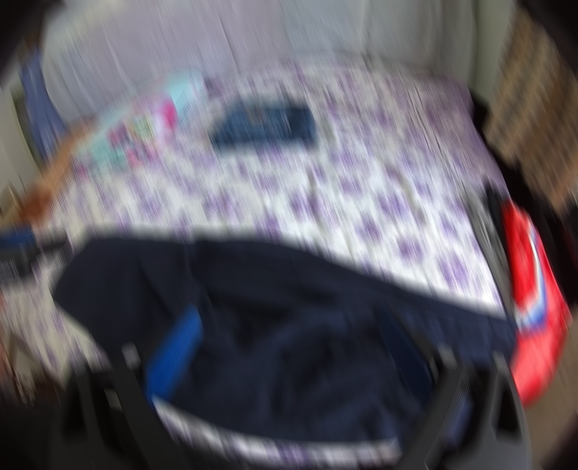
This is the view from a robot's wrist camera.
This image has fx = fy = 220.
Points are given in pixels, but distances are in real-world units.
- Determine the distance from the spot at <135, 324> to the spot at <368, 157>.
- 524 mm
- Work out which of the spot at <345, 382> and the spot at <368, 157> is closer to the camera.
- the spot at <345, 382>
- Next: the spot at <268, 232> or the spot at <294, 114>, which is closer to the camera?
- the spot at <268, 232>
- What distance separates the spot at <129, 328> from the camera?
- 230 mm
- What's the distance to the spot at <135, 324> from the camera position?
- 234 mm
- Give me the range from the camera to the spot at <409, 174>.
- 407 mm
